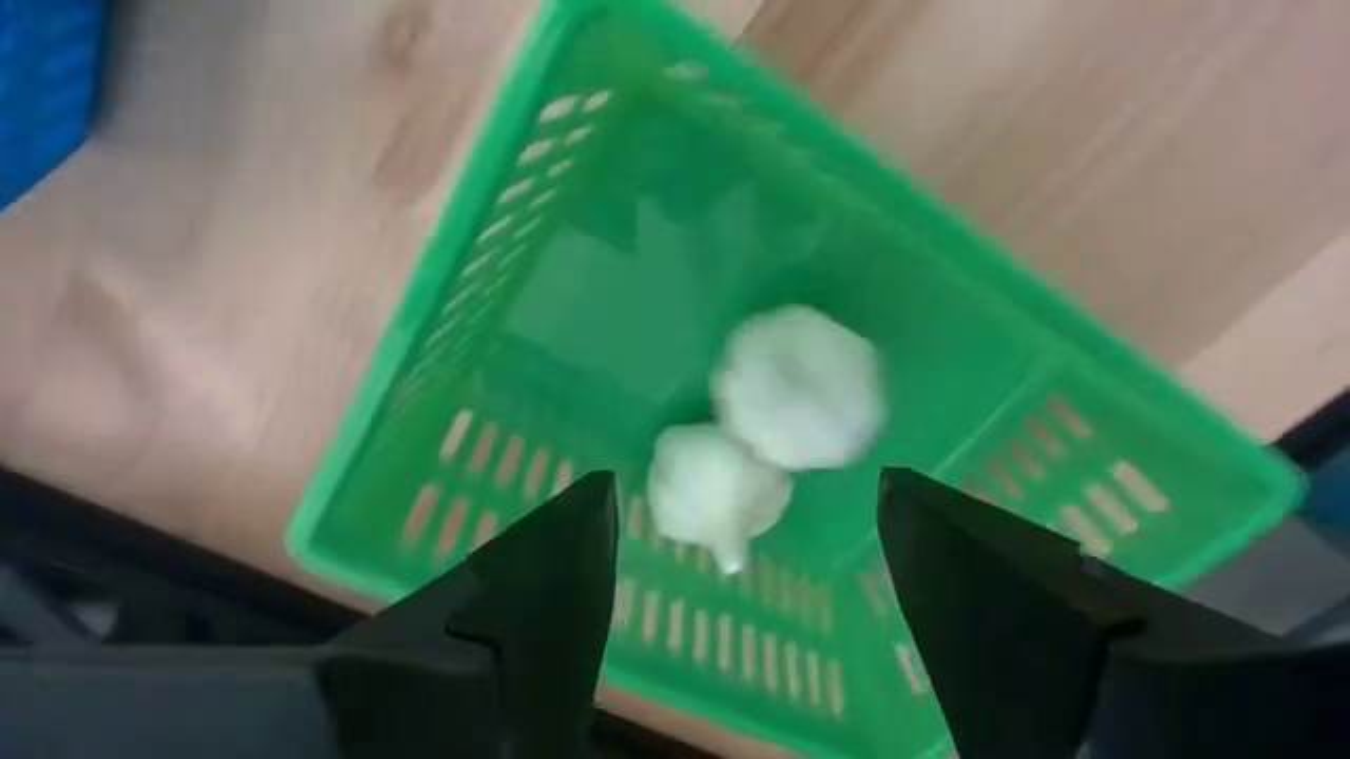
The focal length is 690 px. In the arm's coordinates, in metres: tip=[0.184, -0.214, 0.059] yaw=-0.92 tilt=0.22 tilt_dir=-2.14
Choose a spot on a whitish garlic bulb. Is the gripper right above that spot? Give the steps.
Whitish garlic bulb: pixel (720, 496)
Going straight down, the gripper lands at: (711, 359)
Error right in the picture ≈ 0.002 m
Error up in the picture ≈ -0.029 m
Picture right, in the arm's axes = (cos(yaw), sin(yaw)) = (cos(-0.92), sin(-0.92)) = (0.606, -0.796)
Picture up, in the arm's axes = (-sin(yaw), cos(yaw)) = (0.796, 0.606)
Move = error right · picture right + error up · picture up = 0.002 · (0.606, -0.796) + (-0.029) · (0.796, 0.606) = (-0.022, -0.019) m
Goal = tip + move = (0.184, -0.214) + (-0.022, -0.019) = (0.162, -0.233) m
Distance to move = √((-0.022)² + (-0.019)²) = 0.029 m
Lined up (within 0.02 m)? 0.029 ≥ 0.02, so no
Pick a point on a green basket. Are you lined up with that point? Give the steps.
Green basket: pixel (671, 207)
Going straight down, the gripper lands at: (711, 359)
Error right in the picture ≈ -0.007 m
Error up in the picture ≈ 0.029 m
Picture right, in the arm's axes = (cos(yaw), sin(yaw)) = (cos(-0.92), sin(-0.92)) = (0.606, -0.796)
Picture up, in the arm's axes = (-sin(yaw), cos(yaw)) = (0.796, 0.606)
Move = error right · picture right + error up · picture up = -0.007 · (0.606, -0.796) + 0.029 · (0.796, 0.606) = (0.019, 0.023) m
Goal = tip + move = (0.184, -0.214) + (0.019, 0.023) = (0.203, -0.191) m
Distance to move = √(0.019² + 0.023²) = 0.030 m
Lined up (within 0.02 m)? 0.030 ≥ 0.02, so no
